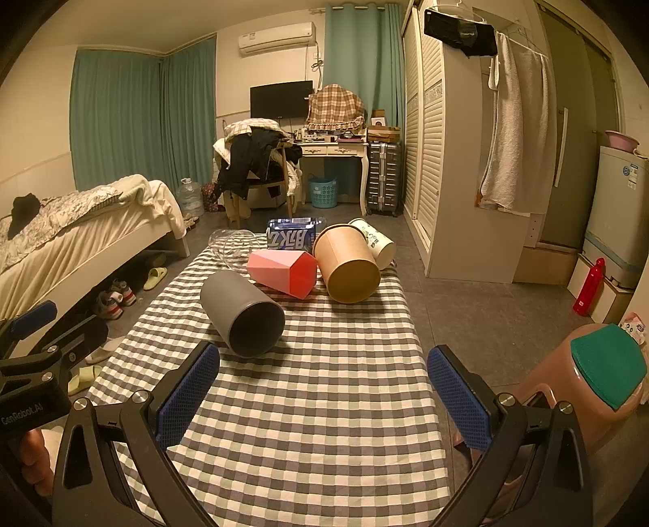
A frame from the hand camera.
distance camera to point x=473, y=302 = 3.7 feet
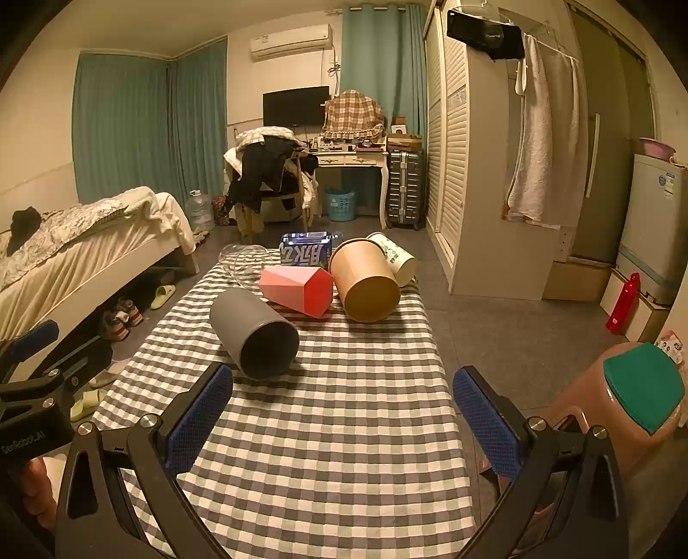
distance camera to point x=376, y=412 = 0.7 feet
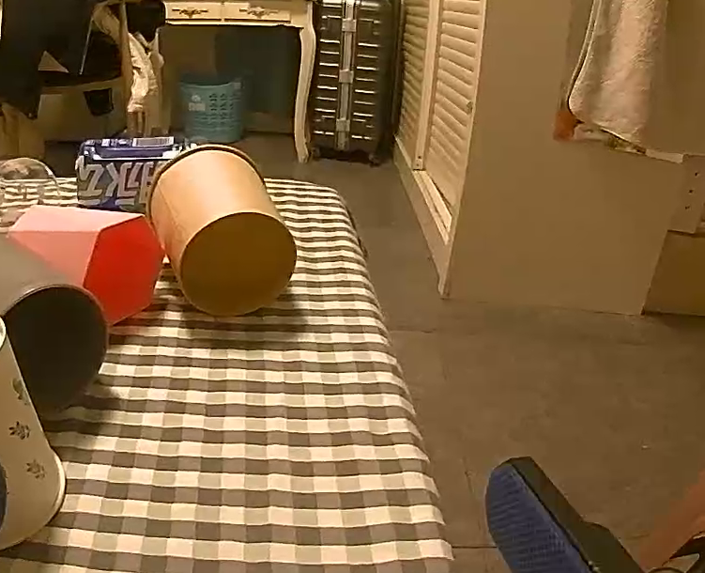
distance camera to point x=435, y=348 = 4.2 feet
